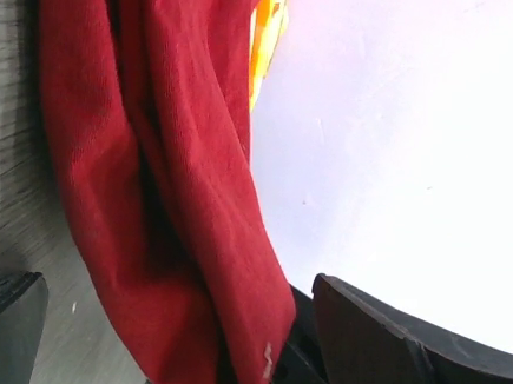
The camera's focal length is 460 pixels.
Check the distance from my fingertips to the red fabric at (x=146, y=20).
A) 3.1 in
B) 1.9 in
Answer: A)
